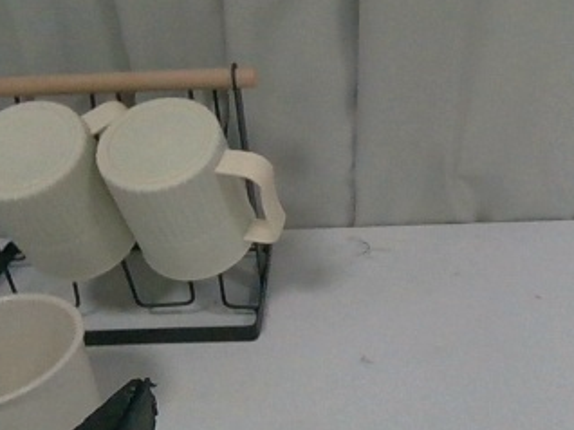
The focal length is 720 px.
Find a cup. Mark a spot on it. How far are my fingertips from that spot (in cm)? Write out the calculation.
Where the fingertips would meet: pixel (416, 383), depth ≈ 10.0 cm
Cup: pixel (172, 176), depth ≈ 40.8 cm
Ahead = object depth - fingertip depth = 40.8 - 10.0 = 30.8 cm
Right of the fingertips ≈ -11.4 cm
Down from the fingertips ≈ -4.9 cm
Total distance = √(ahead² + right² + down²) = √(30.8² + (-11.4)² + (-4.9)²) = 33.2 cm
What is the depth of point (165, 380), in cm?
47.5
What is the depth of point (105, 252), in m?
0.462
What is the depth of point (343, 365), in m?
0.486
